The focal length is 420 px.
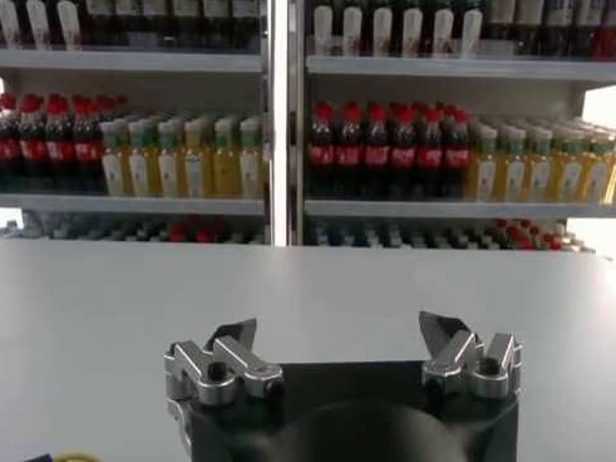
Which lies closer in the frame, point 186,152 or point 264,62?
point 264,62

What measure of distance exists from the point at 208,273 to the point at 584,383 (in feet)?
1.300

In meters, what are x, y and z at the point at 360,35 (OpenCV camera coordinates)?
(0.134, -0.491, 1.046)

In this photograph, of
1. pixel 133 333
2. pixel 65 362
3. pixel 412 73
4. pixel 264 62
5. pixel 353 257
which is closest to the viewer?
pixel 65 362

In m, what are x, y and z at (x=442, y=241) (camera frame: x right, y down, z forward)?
(0.406, 0.032, 1.237)

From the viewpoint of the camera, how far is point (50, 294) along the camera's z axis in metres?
0.459

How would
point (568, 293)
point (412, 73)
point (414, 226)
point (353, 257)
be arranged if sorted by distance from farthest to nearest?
1. point (414, 226)
2. point (412, 73)
3. point (353, 257)
4. point (568, 293)

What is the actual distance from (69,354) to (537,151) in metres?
1.099

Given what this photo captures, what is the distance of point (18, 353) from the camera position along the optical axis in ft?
1.179

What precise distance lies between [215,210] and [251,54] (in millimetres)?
405

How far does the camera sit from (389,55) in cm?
104.8

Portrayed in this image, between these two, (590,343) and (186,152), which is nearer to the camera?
(590,343)

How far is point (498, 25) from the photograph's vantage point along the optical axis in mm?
1009

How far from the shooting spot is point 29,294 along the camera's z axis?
45.9cm

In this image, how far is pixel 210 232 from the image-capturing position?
123.3cm

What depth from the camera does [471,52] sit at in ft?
3.363

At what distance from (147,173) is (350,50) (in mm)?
615

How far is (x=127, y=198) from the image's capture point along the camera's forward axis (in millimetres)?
1126

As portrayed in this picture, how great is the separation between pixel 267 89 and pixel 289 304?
0.621 metres

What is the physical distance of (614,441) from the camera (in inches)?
10.32

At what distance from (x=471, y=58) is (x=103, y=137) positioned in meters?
0.969

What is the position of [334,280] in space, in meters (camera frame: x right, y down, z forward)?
(0.032, 0.059, 0.491)

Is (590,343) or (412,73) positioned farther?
(412,73)
